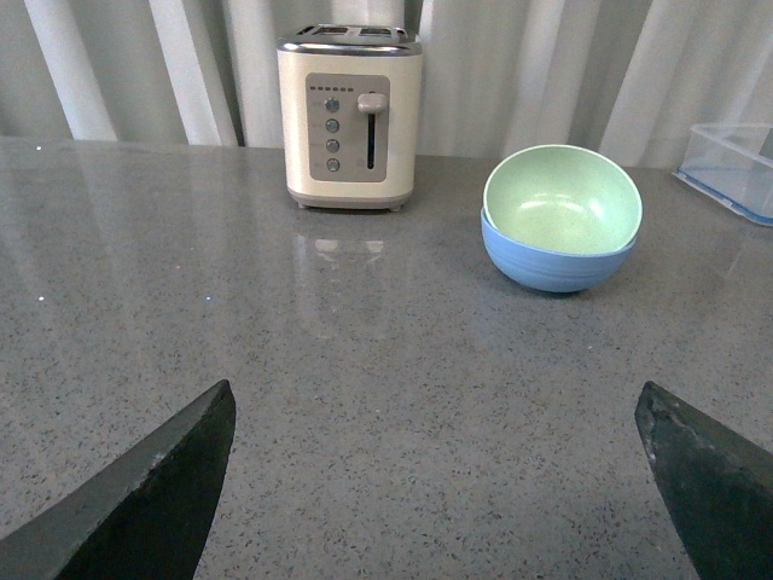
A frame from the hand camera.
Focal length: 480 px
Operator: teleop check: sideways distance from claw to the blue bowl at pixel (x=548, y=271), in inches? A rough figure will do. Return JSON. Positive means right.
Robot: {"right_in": 5}
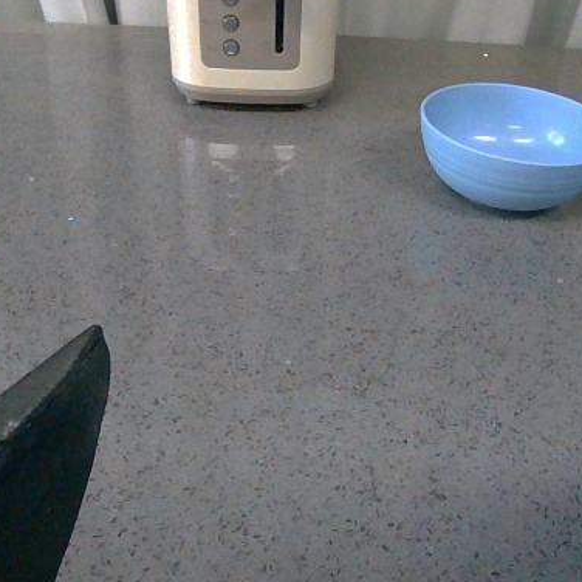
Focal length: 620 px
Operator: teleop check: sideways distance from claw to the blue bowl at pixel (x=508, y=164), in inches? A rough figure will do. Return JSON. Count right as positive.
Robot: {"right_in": 5}
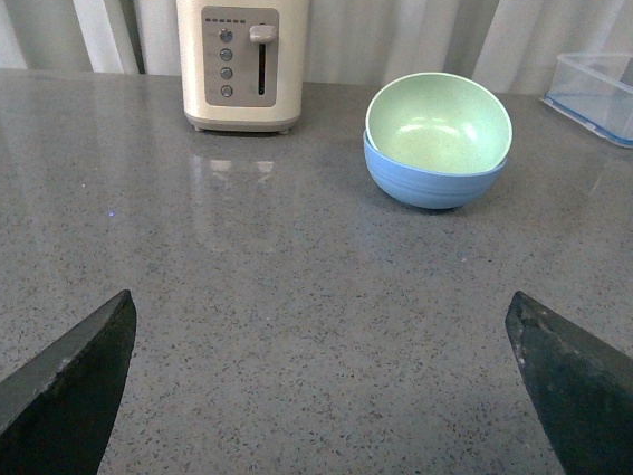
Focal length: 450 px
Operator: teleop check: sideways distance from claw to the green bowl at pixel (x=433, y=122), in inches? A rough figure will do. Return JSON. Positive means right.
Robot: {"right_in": 6}
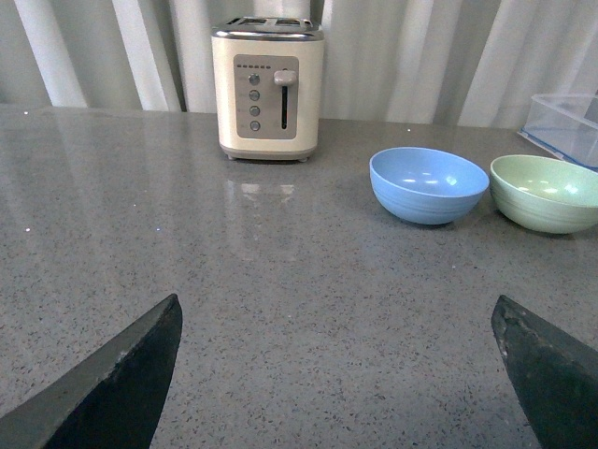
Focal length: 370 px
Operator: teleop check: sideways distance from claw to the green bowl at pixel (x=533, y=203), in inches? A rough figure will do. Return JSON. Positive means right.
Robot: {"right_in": 9}
